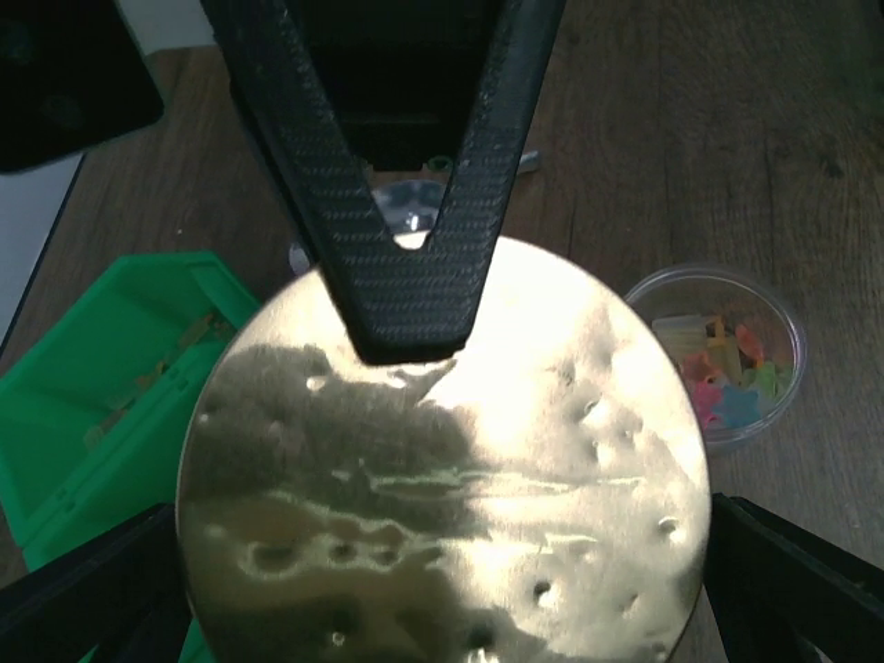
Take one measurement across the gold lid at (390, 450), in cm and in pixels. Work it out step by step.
Real size ≈ 7.9 cm
Edge pixels: (185, 450), (702, 450)
Apparent size = 702 − 185 = 517 px
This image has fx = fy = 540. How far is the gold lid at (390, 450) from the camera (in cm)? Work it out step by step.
Distance = focal length × real size / apparent size = 540 × 7.9 / 517 = 8.3 cm
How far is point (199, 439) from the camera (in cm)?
7.8
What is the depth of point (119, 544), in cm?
7.5
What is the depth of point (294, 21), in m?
0.081
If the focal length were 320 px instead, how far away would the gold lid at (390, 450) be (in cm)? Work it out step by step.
Distance = focal length × real size / apparent size = 320 × 7.9 / 517 = 4.9 cm
